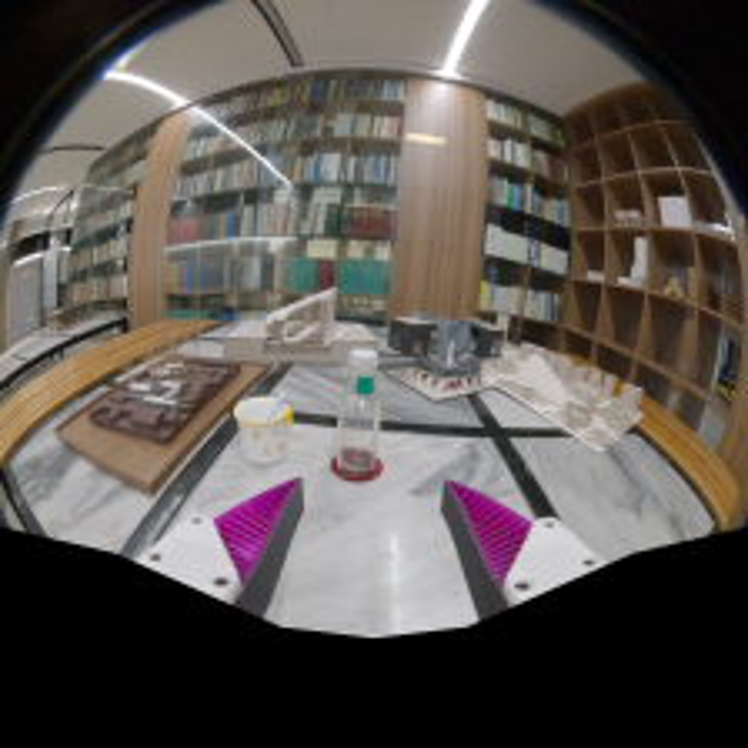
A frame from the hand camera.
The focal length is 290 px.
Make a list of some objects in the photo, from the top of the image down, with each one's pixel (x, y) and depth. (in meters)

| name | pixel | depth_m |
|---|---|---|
| wooden bookshelf | [529, 165] | 1.880 |
| wooden bookshelf | [285, 192] | 2.080 |
| book | [325, 268] | 2.317 |
| white architectural model | [302, 332] | 1.017 |
| brown architectural model | [158, 405] | 0.503 |
| clear glass bottle | [358, 419] | 0.422 |
| white polka dot cup | [265, 425] | 0.433 |

